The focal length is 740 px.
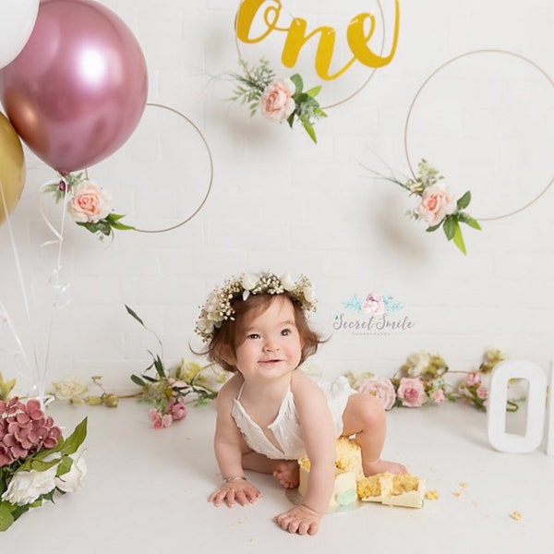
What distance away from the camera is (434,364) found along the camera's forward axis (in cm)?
283

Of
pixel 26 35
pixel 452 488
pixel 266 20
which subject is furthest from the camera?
pixel 266 20

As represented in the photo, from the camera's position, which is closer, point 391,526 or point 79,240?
point 391,526

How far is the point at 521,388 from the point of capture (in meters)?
2.86

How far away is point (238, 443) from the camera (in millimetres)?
2139

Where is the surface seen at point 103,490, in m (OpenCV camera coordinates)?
(-0.50, 0.62, 2.12)

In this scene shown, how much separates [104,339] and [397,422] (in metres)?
1.16

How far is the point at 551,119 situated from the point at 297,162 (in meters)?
0.94

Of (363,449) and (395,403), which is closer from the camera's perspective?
(363,449)

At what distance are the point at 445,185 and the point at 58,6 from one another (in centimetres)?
143

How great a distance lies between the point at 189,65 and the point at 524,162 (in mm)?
1275

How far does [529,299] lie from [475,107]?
761 millimetres

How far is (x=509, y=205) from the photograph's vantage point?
9.02ft

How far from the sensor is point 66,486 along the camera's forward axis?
80.5 inches

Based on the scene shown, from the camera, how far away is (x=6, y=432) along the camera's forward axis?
6.31 ft

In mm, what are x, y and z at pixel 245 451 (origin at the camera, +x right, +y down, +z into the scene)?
(-96, 525, 2219)

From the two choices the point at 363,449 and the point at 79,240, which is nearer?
the point at 363,449

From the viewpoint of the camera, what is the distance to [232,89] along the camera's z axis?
2639mm

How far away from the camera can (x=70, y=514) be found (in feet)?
6.52

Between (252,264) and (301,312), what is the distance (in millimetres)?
768

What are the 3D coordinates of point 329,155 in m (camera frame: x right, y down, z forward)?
(0.19, -0.45, 2.70)

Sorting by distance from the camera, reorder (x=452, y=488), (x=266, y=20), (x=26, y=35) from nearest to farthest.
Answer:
(x=26, y=35)
(x=452, y=488)
(x=266, y=20)

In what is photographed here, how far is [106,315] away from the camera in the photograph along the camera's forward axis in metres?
2.83
